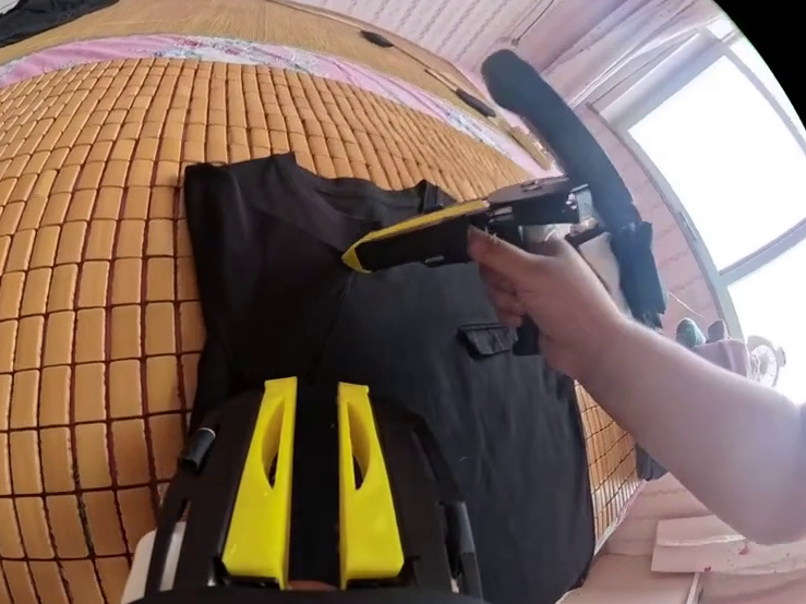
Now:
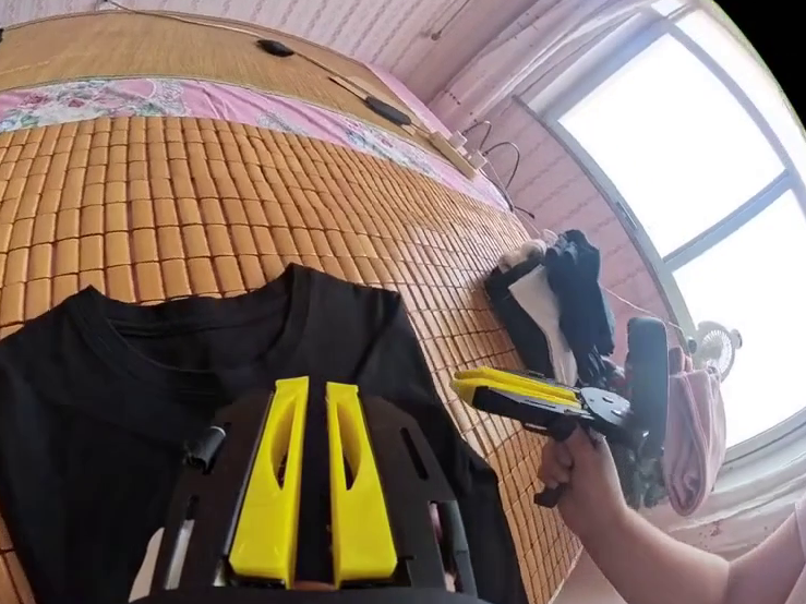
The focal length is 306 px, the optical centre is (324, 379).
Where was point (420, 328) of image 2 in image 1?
hidden
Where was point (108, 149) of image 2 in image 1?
[273, 85]
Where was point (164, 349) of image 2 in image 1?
[346, 206]
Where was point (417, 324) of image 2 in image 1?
hidden
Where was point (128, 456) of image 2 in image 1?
[320, 261]
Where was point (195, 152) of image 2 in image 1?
[342, 101]
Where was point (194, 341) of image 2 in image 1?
[367, 207]
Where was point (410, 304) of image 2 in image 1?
hidden
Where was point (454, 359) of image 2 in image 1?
hidden
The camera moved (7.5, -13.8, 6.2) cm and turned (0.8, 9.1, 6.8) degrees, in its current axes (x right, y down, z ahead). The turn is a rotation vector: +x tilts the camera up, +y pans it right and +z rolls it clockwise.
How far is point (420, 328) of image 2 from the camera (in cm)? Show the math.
In image 1: hidden, so can't triangulate
Estimated depth ≈ 35.0 cm
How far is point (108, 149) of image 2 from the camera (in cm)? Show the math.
In image 1: (273, 85)
Lens distortion: too large to triangulate
Estimated depth ≈ 23.3 cm
